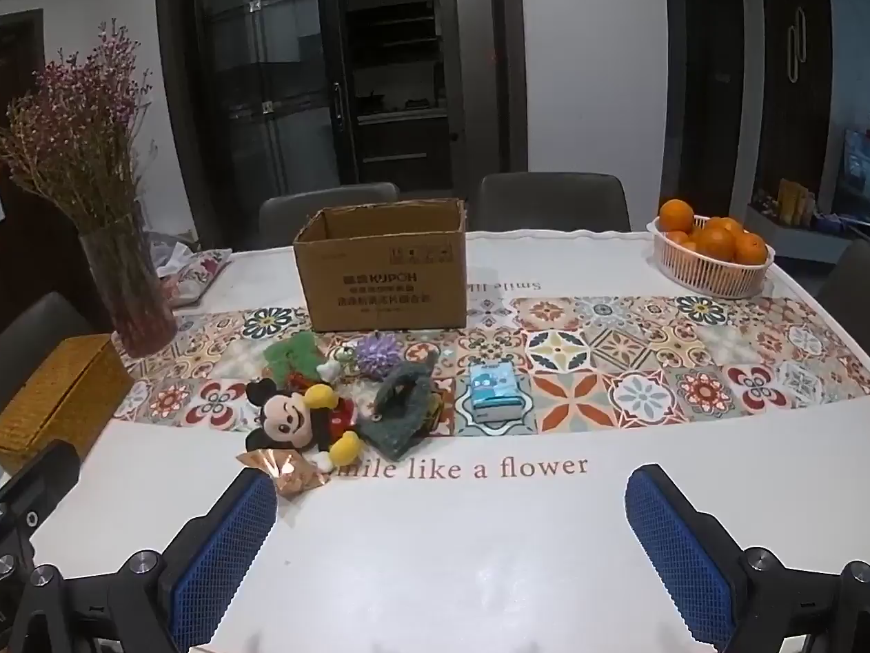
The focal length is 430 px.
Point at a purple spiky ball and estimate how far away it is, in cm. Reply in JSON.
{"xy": [379, 352], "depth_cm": 51.5}
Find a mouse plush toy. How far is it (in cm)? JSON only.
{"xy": [318, 418], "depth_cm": 43.4}
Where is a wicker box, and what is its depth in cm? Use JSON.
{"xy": [99, 387], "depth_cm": 47.4}
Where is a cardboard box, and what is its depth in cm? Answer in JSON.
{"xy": [371, 265], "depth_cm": 56.1}
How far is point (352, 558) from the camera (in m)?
0.34
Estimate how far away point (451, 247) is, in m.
0.54
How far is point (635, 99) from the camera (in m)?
1.38
